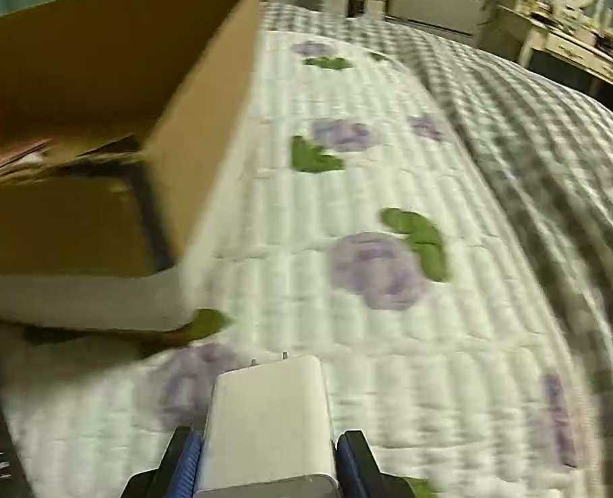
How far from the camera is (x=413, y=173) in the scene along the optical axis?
0.26 metres

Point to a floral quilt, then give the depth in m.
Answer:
(439, 364), 0.161 m

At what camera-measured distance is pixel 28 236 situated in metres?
0.12

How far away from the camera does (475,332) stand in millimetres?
172

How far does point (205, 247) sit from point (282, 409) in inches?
3.26

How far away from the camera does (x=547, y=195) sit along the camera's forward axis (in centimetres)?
23.5

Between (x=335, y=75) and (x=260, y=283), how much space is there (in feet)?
0.77

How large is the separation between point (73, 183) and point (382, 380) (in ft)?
0.42

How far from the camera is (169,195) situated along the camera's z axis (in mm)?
122

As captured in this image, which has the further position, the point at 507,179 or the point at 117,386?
the point at 507,179

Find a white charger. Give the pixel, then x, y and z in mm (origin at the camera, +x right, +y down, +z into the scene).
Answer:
(270, 445), at (-9, 51, 101)

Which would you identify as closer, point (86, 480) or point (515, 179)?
point (86, 480)

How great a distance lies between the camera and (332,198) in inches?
9.21

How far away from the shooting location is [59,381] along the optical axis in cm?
16.4

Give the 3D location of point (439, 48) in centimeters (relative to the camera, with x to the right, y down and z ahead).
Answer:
(17.2, -26.4, 47.5)

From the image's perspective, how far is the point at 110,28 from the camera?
0.23 meters

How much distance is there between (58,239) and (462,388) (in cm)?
15.9

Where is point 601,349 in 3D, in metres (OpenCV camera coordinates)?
(0.140, 0.038, 0.156)

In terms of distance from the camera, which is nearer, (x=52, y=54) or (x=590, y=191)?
(x=590, y=191)
